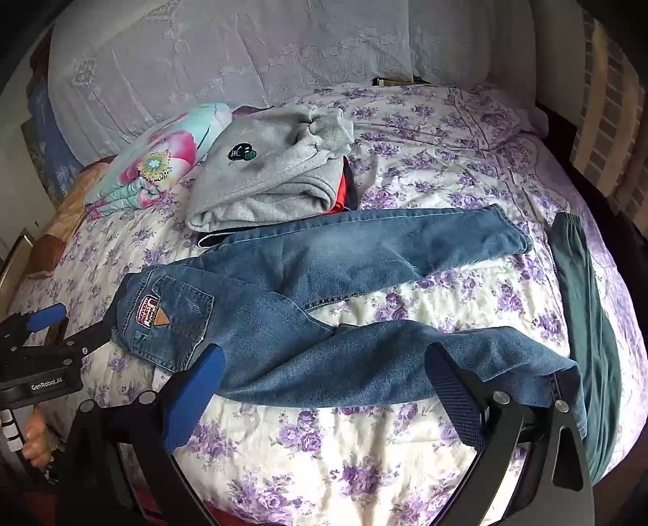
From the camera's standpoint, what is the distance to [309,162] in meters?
0.286

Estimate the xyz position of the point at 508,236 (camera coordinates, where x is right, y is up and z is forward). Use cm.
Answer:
(26.5, 5.6, 28.6)

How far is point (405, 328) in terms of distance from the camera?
19.2cm

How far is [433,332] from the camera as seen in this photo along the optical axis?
0.181m

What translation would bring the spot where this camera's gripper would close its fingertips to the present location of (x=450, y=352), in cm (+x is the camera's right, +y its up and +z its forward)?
(8.6, -1.8, 2.3)

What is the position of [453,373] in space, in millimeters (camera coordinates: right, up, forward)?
(50, -38, 82)

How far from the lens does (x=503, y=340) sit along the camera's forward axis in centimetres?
14.4

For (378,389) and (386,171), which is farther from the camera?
(386,171)

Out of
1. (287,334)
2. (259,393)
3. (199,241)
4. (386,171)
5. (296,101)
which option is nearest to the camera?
(259,393)

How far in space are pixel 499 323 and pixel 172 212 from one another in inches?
24.29

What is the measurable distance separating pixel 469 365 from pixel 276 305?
0.625 ft

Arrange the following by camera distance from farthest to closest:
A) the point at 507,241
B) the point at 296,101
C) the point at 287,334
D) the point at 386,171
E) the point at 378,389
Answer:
the point at 296,101
the point at 386,171
the point at 507,241
the point at 287,334
the point at 378,389

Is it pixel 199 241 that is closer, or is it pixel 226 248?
pixel 226 248

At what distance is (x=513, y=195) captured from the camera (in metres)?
0.377

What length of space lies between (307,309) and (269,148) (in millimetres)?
242

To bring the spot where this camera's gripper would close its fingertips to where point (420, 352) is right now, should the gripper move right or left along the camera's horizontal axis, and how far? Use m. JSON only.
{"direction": "right", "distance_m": 0.067}

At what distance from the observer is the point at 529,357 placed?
0.416 feet

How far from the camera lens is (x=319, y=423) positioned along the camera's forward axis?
20.9cm

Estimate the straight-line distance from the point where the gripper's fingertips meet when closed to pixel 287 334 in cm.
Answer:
12.7

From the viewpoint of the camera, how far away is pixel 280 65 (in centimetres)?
53.9

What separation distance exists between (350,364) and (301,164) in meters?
0.232

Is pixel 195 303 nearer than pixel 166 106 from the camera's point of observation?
Yes

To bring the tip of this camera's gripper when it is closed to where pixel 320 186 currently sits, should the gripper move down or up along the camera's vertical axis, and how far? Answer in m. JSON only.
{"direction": "up", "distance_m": 0.149}

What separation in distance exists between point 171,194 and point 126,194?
0.163 m

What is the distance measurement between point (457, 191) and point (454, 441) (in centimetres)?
40.3

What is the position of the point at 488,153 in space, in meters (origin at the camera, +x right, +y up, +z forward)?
(0.411, 0.306, 0.473)

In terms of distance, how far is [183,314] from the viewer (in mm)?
264
